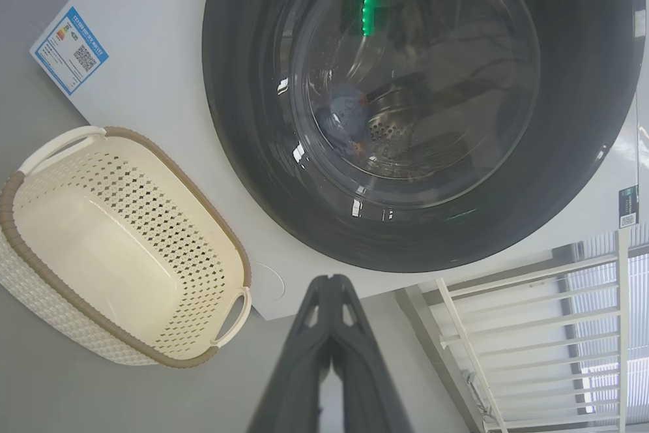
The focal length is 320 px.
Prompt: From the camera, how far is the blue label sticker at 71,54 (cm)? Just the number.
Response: 39.8

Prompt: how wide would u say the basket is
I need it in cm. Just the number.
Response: 28.2

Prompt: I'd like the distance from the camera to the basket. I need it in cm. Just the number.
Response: 46.2

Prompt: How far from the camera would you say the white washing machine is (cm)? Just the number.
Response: 38.7

